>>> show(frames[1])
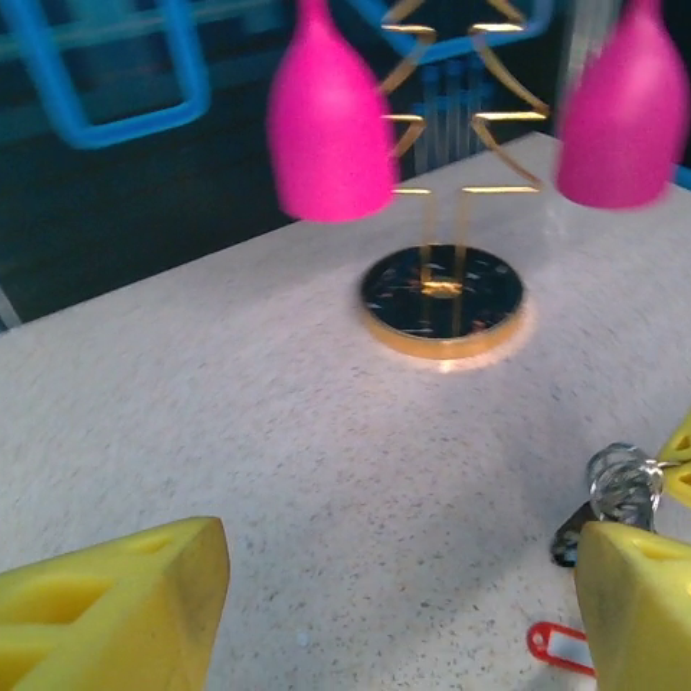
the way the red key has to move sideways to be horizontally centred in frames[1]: left.
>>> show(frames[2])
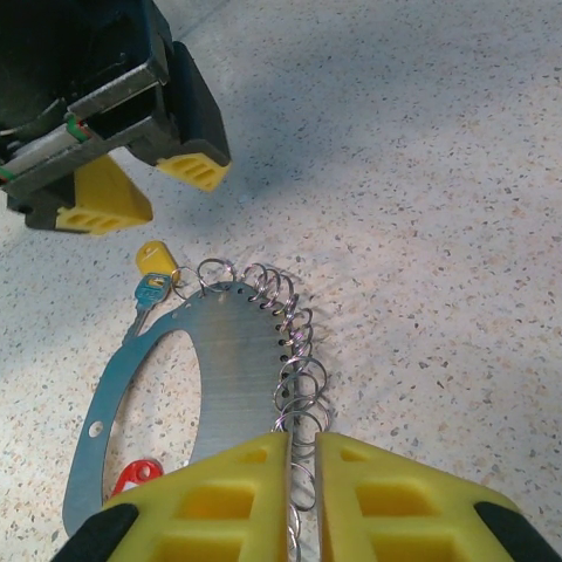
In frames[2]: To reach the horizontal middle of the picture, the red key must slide right.
